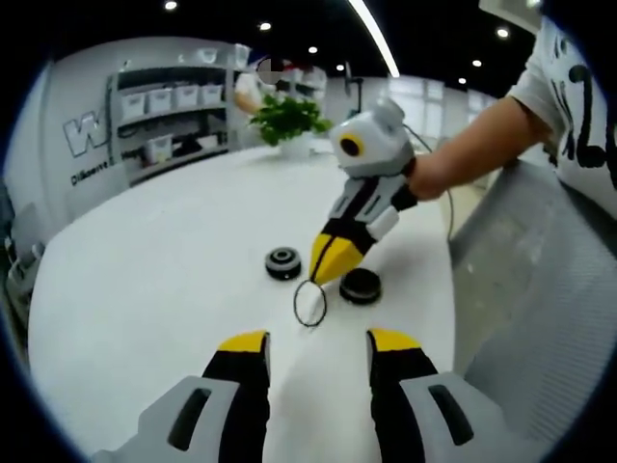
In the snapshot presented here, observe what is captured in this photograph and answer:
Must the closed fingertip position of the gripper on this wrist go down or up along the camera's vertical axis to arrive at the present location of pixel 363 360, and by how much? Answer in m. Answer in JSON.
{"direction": "down", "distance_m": 0.044}

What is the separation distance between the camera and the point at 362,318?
0.185 meters

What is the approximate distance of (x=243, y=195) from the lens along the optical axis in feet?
1.567

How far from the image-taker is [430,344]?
151 millimetres

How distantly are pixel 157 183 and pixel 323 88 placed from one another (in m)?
4.642

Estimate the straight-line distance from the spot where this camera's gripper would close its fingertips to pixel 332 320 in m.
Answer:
0.073

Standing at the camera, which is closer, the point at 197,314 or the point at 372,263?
the point at 197,314

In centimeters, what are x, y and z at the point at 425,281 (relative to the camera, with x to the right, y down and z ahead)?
(13.9, 5.5, 22.6)

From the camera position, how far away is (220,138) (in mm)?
2475

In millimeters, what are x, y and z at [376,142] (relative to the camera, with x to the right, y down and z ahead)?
(58, -89, 170)

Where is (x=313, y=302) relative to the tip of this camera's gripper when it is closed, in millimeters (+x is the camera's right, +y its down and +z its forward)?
(-4, 8, 89)

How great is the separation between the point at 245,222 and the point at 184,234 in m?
0.117

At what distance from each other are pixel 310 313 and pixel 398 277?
0.385 feet

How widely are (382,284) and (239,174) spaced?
0.628 meters

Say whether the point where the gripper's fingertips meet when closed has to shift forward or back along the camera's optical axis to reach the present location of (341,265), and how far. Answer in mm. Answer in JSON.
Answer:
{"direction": "forward", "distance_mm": 66}

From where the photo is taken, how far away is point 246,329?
17.1 centimetres

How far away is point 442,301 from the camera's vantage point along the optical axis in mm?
195

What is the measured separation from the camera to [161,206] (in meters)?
0.440

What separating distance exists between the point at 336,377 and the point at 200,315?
0.480 feet

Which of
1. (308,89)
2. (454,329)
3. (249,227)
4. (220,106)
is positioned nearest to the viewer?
(454,329)

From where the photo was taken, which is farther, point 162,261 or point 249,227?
point 249,227

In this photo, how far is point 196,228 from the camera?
337 millimetres

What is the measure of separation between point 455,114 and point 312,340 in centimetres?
540.2

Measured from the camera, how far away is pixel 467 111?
306.8cm

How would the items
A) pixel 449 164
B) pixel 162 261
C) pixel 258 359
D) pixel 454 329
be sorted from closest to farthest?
pixel 258 359 < pixel 454 329 < pixel 449 164 < pixel 162 261

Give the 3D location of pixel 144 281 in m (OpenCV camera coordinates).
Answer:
(-0.239, 0.061, 0.209)

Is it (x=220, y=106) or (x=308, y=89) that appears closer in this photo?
(x=220, y=106)
